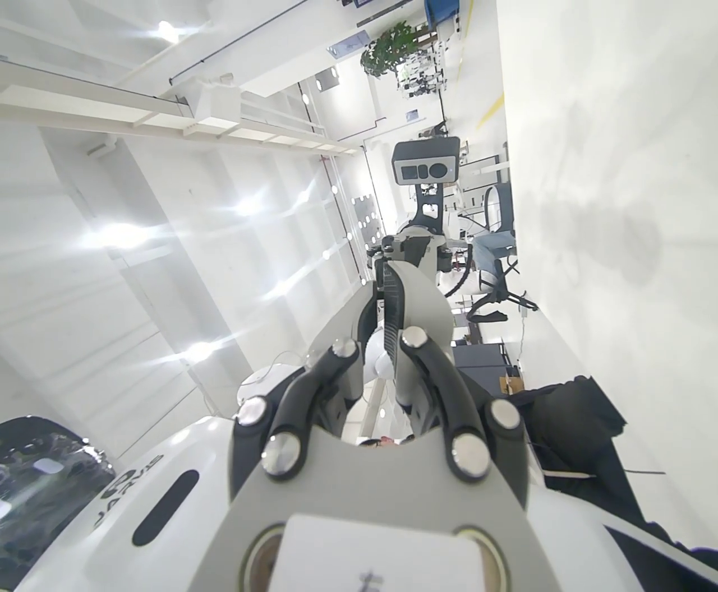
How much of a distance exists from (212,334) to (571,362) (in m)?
5.136

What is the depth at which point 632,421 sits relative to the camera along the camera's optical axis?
20.9 centimetres

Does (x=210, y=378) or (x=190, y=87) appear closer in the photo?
(x=190, y=87)

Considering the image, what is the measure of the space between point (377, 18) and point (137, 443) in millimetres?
7402

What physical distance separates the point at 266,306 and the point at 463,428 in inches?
217.87

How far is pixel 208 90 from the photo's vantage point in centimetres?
385.9

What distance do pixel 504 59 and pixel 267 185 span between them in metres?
5.871

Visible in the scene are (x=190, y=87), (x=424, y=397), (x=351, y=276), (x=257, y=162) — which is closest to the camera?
(x=424, y=397)

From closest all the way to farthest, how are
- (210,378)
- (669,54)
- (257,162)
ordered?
(669,54) → (210,378) → (257,162)

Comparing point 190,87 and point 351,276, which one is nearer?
point 190,87

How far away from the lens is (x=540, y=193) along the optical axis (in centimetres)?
33.6

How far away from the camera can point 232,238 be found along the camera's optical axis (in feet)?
15.217

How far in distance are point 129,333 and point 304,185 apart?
175.33 inches

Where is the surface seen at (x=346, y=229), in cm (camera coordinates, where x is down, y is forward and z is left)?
(-139.6, 740.0, 99.5)

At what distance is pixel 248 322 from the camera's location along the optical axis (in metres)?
4.716

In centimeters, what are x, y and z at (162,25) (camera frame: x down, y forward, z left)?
(-386.1, 381.0, 335.2)

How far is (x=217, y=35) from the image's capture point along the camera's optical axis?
13.114 ft

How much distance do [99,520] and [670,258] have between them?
1.818 ft

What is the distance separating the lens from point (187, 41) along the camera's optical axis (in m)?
4.002

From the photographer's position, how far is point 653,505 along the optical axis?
117.7 centimetres

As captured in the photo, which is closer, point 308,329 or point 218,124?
point 218,124

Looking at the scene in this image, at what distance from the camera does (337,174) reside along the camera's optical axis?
7123mm

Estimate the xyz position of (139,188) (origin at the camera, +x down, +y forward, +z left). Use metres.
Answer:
(-1.306, 3.697, 3.568)
